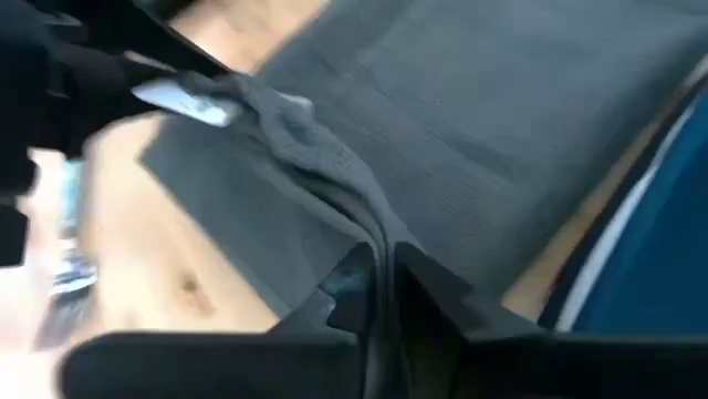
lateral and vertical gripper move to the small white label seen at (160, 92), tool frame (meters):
left by 0.093; up by 0.045
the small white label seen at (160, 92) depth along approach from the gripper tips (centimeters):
6.5
